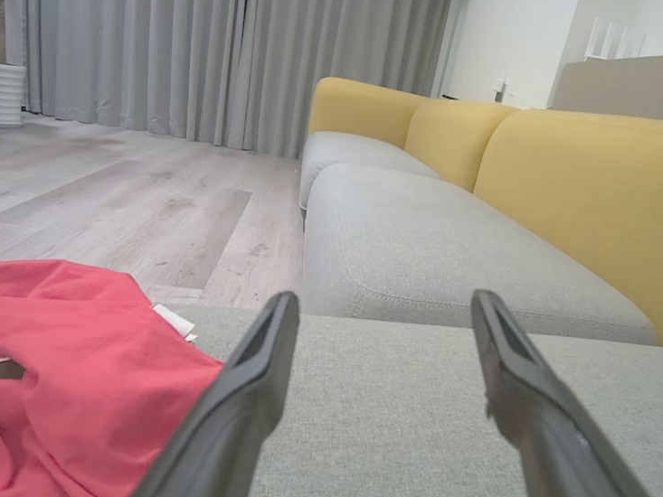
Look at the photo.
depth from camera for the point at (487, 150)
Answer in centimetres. The depth is 159.0 centimetres.
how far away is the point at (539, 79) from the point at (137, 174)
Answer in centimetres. Best guess: 192.1 centimetres.
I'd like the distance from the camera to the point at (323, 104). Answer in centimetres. Roughly 273.1 centimetres from the viewpoint.
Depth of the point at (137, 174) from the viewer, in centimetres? Somewhere near 227.7 centimetres.
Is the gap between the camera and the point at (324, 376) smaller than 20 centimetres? No.
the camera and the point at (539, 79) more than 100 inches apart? No.
